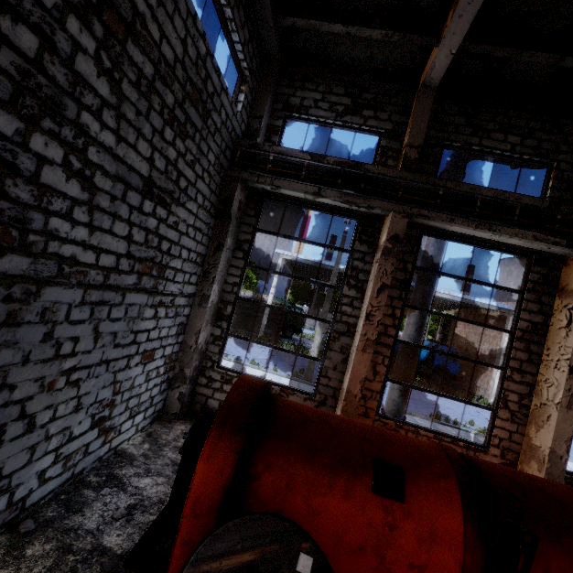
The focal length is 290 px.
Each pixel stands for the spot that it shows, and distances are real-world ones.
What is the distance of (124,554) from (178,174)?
588 centimetres

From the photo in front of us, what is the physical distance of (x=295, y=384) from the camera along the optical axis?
49.8ft

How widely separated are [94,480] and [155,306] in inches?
122

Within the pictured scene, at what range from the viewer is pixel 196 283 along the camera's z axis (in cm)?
752

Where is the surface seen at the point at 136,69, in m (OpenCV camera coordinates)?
(-2.02, -2.94, 3.96)

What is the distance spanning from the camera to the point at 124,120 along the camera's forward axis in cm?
398

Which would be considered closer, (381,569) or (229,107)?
(381,569)

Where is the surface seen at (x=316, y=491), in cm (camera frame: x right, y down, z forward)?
(37, 254, 363)

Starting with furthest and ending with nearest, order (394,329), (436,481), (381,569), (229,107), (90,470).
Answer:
1. (394,329)
2. (229,107)
3. (90,470)
4. (436,481)
5. (381,569)

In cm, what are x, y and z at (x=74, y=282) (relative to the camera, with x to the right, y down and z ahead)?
(-279, -6, 384)

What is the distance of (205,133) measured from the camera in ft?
20.0

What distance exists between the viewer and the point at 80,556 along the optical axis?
366cm

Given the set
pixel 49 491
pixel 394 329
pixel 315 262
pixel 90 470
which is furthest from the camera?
pixel 315 262

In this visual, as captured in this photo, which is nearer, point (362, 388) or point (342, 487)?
point (342, 487)

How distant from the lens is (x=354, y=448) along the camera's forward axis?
4.01m

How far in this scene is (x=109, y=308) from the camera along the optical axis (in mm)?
4610

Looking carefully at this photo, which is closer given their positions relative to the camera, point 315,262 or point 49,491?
point 49,491

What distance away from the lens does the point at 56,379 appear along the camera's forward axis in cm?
394

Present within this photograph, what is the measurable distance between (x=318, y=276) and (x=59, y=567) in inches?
1320

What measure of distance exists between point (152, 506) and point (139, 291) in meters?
3.54

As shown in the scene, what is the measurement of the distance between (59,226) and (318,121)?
294 inches

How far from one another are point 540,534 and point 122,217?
22.5ft

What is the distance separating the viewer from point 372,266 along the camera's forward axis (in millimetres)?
8018
